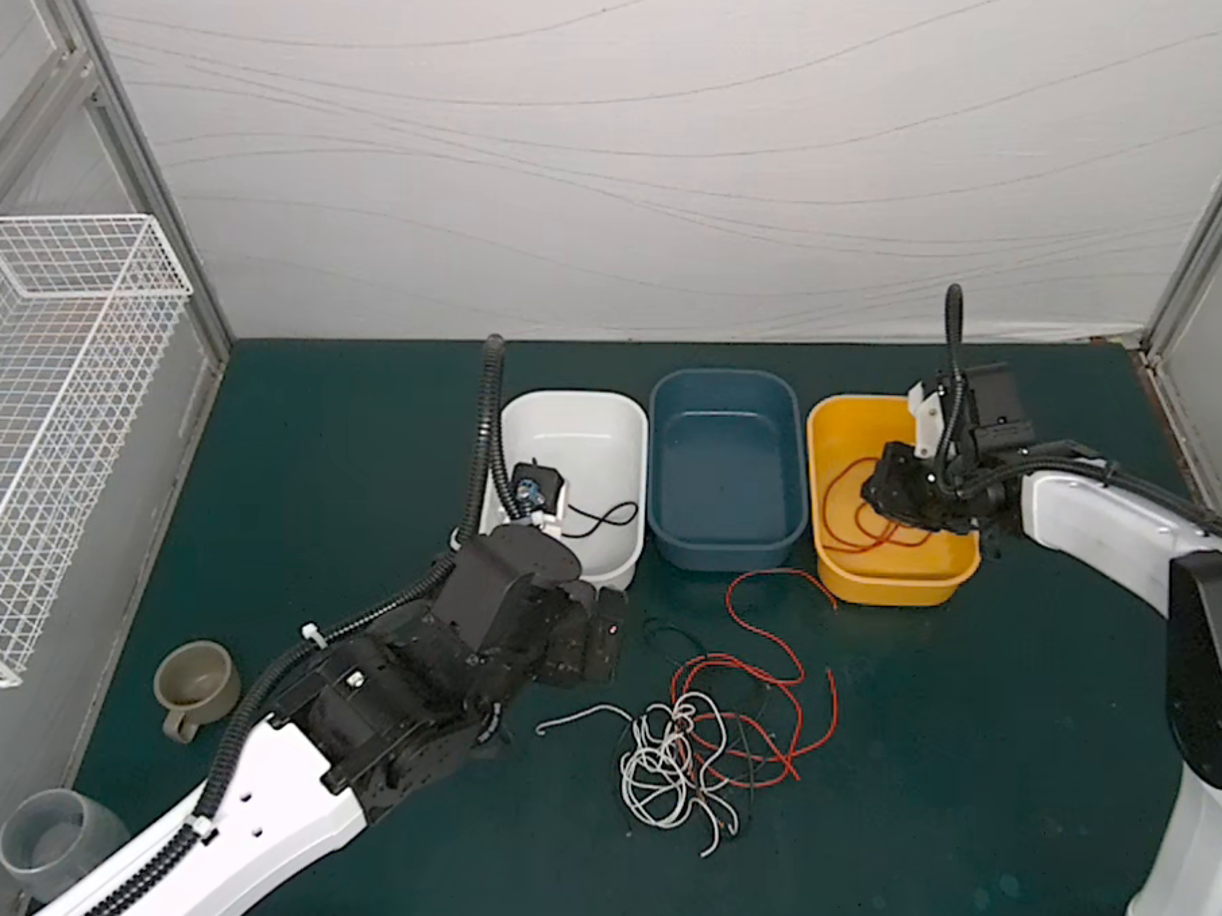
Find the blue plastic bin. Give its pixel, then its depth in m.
(730, 452), 1.128 m
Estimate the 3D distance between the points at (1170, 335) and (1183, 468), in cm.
20.7
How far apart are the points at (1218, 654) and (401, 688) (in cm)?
43.2
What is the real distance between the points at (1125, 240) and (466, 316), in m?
0.80
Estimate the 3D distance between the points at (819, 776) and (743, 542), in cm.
23.5
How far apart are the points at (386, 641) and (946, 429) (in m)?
0.48
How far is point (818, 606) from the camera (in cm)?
100.7
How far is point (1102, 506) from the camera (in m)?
0.65
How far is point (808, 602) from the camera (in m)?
1.02
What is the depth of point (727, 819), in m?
0.86
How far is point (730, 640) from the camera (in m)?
0.98
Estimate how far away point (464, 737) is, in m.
0.52
